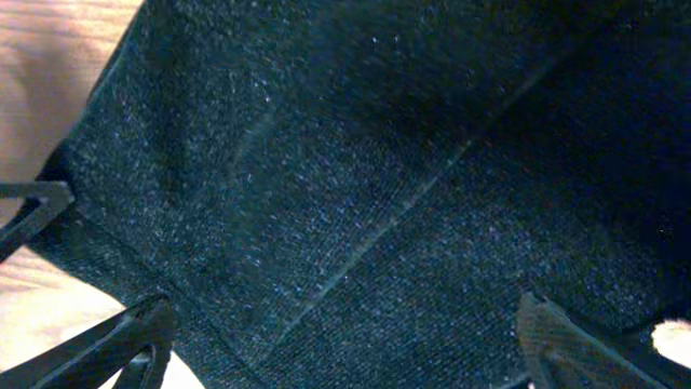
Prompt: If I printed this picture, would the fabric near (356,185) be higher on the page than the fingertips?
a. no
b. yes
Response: b

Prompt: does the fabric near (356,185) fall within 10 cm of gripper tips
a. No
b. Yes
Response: a

